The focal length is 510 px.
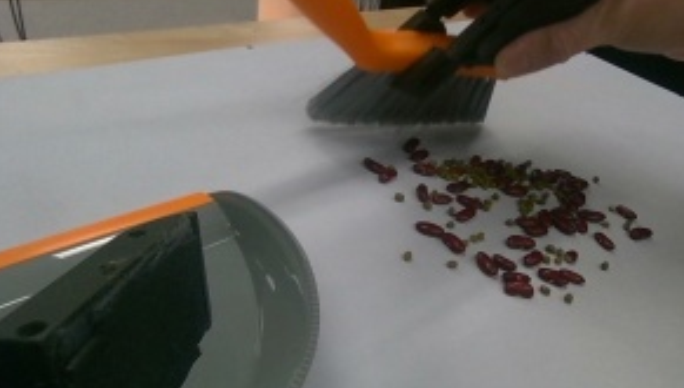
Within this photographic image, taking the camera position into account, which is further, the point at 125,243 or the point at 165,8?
the point at 165,8

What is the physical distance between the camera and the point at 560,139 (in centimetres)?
40.2

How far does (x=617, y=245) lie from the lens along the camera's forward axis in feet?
0.970

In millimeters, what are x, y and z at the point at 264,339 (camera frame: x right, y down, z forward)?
(-31, 59, 207)

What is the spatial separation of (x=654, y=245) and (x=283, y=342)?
24.5 centimetres

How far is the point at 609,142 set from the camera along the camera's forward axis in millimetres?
414

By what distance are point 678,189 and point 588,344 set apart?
209 millimetres

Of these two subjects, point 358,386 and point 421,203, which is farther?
point 421,203

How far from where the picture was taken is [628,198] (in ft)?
1.122

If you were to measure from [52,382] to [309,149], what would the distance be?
28.2cm

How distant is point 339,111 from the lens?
0.345 metres

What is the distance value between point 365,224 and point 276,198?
5.1cm

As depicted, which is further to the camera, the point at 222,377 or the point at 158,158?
the point at 158,158

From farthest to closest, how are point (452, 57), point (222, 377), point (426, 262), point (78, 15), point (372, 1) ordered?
point (372, 1) > point (78, 15) > point (452, 57) > point (426, 262) > point (222, 377)

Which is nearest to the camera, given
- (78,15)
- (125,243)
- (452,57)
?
(125,243)

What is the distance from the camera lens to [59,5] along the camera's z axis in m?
1.395

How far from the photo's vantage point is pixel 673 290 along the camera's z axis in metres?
0.268

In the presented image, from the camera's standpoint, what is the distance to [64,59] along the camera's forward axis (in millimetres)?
423

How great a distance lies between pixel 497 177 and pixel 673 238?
122mm

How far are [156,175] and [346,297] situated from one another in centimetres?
13.0

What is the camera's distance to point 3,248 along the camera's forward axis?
0.234 m

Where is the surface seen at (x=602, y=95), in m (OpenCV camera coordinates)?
(0.268, -0.102, 0.502)

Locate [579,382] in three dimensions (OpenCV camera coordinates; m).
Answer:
(0.104, 0.083, 0.209)
